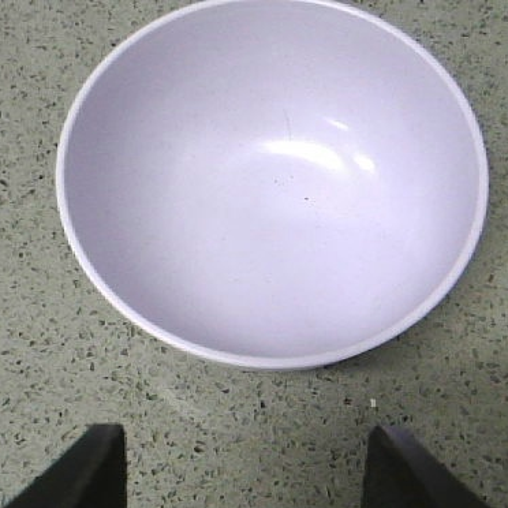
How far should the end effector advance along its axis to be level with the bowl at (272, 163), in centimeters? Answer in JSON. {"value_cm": 16.6}
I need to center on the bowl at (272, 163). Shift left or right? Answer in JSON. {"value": "right"}
